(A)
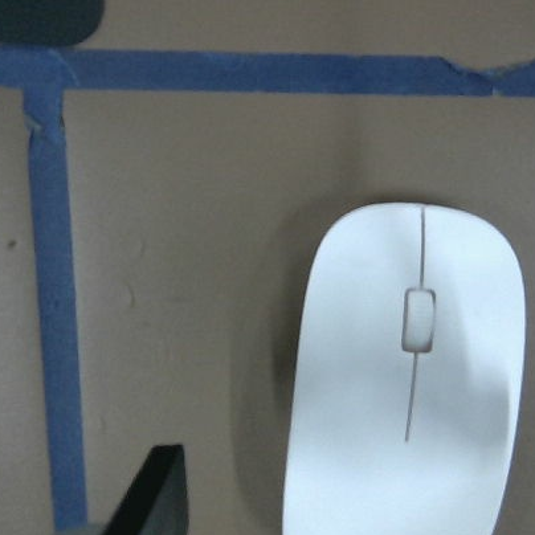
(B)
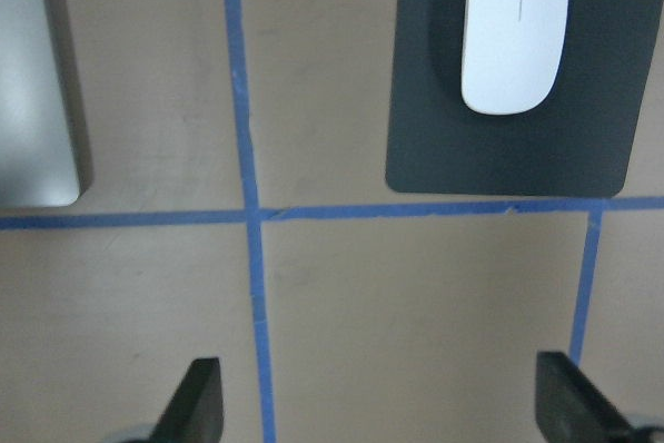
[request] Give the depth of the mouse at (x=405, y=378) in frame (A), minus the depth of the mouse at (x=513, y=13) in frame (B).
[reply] -13.6 cm
